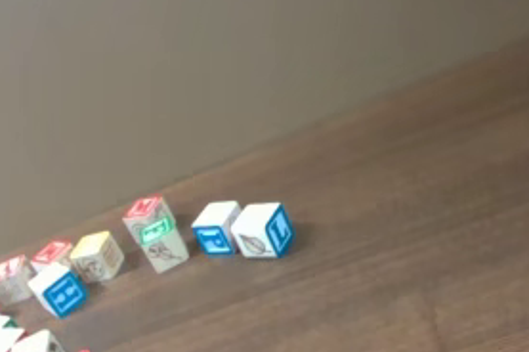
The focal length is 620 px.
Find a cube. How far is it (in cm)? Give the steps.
Pixel: (264, 234)
Edges: (232, 230), (293, 230)
Apparent size = 293 − 232 = 61 px
Real size ≈ 4.5 cm
Distance = focal length × real size ÷ apparent size = 620 × 4.5 ÷ 61 = 45.7 cm
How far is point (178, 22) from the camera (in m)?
0.580
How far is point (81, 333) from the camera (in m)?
0.471
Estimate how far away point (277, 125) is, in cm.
63.2
